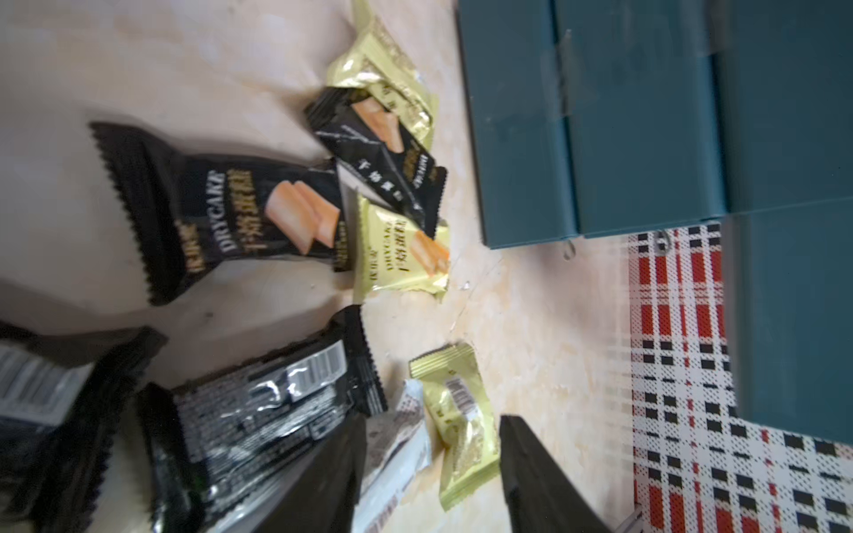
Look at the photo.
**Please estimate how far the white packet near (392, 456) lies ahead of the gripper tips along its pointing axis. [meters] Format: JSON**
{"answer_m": 0.025}

